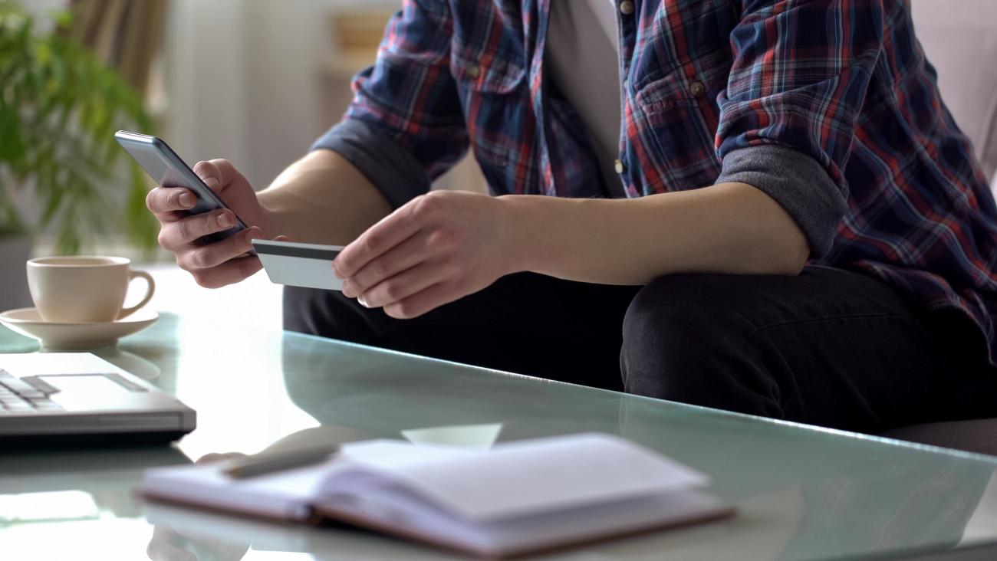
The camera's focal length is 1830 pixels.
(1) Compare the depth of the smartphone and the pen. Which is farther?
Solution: The smartphone
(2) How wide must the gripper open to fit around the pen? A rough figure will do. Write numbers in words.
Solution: One centimetre
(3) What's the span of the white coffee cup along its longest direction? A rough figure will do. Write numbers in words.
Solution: Ten centimetres
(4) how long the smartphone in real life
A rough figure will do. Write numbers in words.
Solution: Fourteen centimetres
